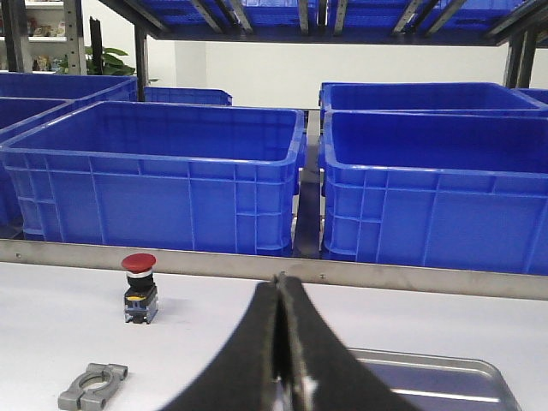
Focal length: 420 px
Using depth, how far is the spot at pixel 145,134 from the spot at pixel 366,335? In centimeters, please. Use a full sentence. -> The 3D distance between the spot at pixel 145,134 and the spot at pixel 366,335 comes to 60 cm.
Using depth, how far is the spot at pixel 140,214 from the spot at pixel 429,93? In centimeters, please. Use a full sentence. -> The 3D distance between the spot at pixel 140,214 and the spot at pixel 429,93 comes to 81 cm.
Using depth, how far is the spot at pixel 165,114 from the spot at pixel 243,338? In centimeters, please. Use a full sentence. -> The 3D distance between the spot at pixel 165,114 and the spot at pixel 243,338 comes to 82 cm.
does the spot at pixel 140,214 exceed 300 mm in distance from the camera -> Yep
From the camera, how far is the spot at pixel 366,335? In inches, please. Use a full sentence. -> In this image, the depth of the spot at pixel 366,335 is roughly 19 in.
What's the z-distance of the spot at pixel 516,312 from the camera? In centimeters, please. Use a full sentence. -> Measured from the camera, the spot at pixel 516,312 is 54 cm away.
